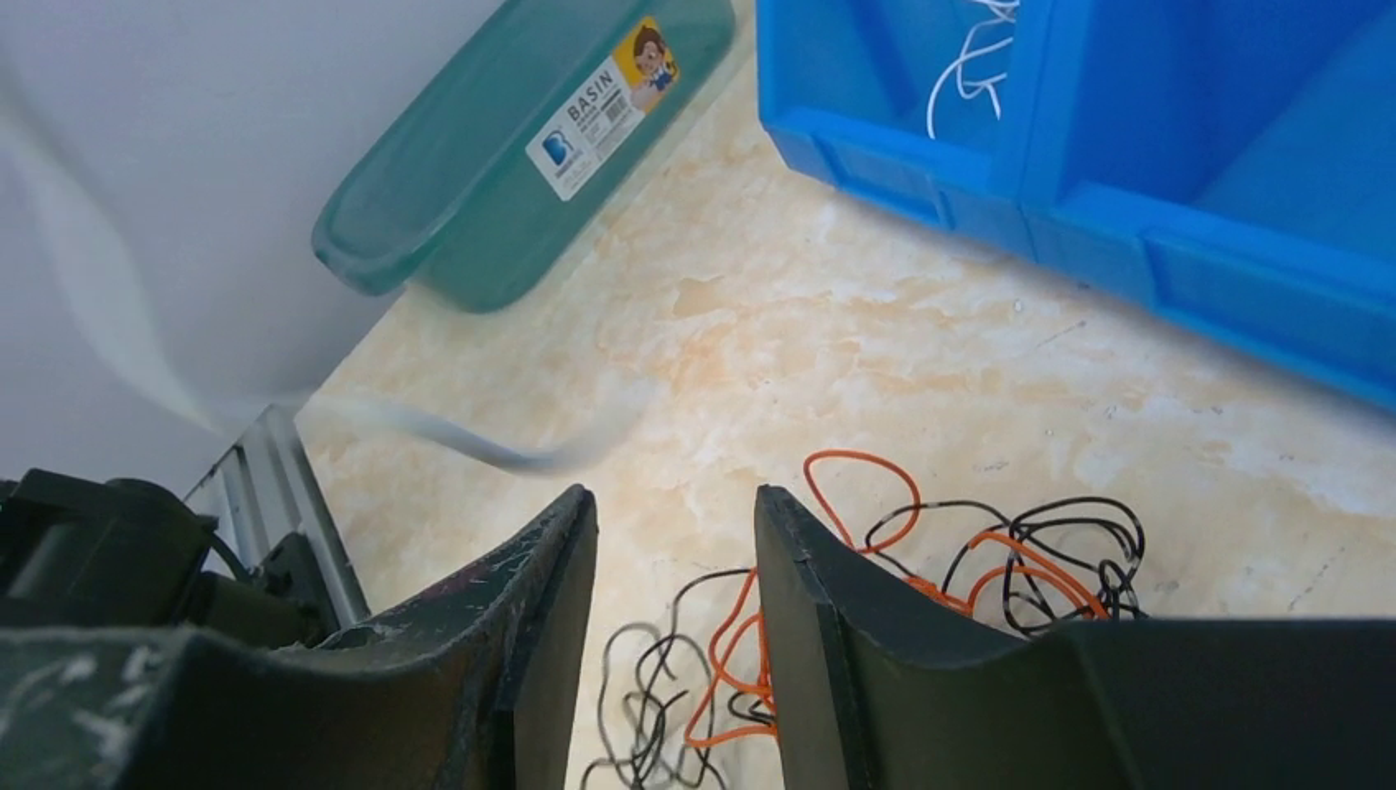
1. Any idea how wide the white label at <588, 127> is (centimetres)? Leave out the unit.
4.4
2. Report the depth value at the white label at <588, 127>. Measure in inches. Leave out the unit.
17.8
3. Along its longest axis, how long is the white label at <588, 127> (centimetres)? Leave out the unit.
8.1
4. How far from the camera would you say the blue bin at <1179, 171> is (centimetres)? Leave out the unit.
23.6
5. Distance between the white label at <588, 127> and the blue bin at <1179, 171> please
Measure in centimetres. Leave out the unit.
33.2
